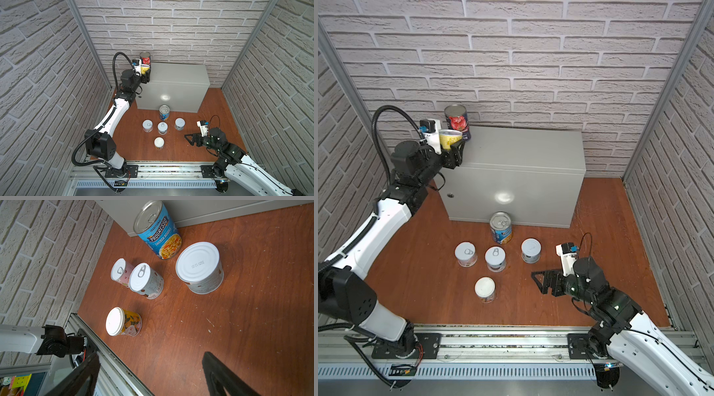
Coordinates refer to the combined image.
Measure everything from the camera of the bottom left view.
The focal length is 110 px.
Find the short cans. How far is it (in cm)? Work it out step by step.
Pixel: (198, 267)
Edge pixels: (193, 244), (204, 294)
Size in pixels = √((204 − 193)² + (294 − 244)²) = 51 px
Real size ≈ 9.6 cm
Distance = focal length × real size ÷ size in pixels = 110 × 9.6 ÷ 51 = 20.7 cm
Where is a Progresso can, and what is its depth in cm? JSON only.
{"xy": [158, 228], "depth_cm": 24.2}
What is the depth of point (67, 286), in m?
0.650
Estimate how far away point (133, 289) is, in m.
0.287
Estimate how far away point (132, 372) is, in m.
0.292
